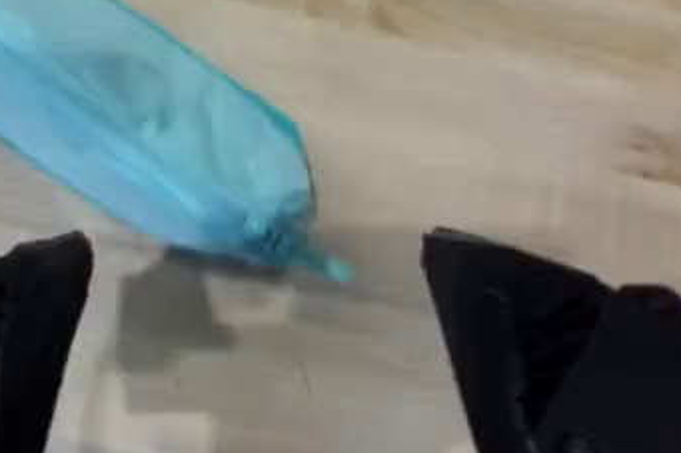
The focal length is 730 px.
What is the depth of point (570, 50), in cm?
37.2
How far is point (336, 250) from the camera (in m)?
0.36
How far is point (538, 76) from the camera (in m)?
0.37
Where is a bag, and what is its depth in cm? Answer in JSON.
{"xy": [46, 58], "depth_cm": 27.8}
